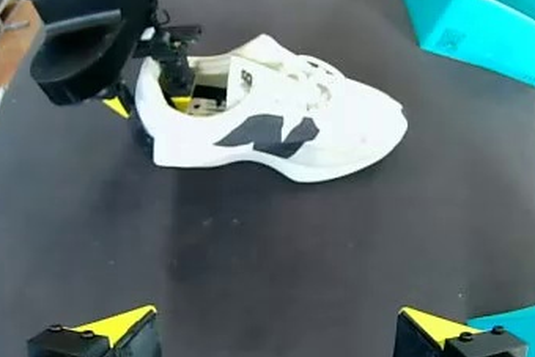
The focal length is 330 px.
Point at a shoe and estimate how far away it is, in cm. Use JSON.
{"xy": [273, 106], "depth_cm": 28.3}
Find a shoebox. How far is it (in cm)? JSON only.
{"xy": [479, 10], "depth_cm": 36.4}
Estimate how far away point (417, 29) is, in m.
0.47
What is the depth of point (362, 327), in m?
0.32
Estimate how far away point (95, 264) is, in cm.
30.3
